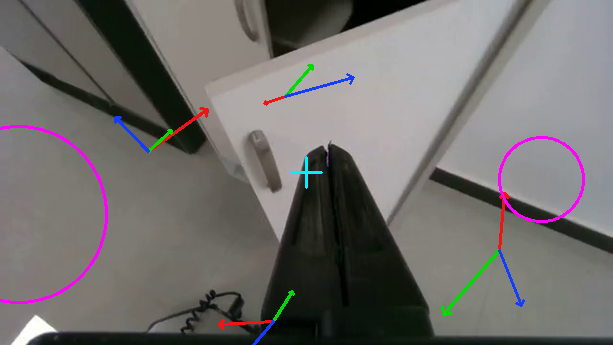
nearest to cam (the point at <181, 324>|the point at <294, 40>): the point at <294, 40>
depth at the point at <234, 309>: 0.884 meters
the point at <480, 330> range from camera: 0.802 meters
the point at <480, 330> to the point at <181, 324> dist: 0.809 meters
